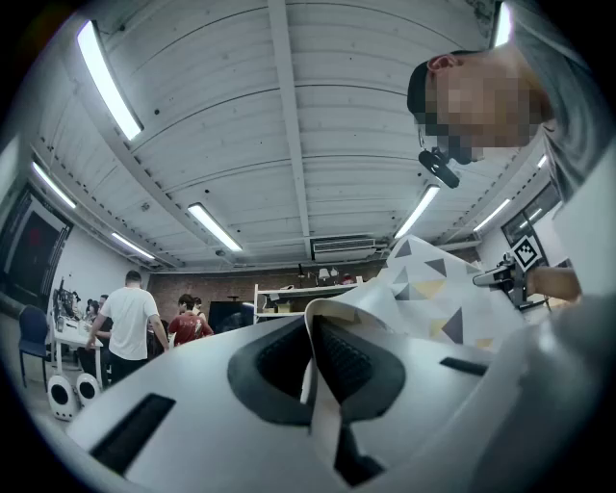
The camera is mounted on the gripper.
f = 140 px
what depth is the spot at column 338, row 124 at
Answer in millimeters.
I'd estimate 1295 mm.
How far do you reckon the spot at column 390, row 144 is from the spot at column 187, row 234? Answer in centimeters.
Somewhere around 399.3 cm.
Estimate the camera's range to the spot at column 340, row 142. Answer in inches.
About 59.1 in from the camera.
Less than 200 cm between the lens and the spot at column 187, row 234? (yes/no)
No
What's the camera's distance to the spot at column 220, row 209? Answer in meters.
Somewhere near 2.186 m.
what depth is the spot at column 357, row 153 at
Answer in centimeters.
The camera is 165.3 cm from the spot at column 357, row 153.
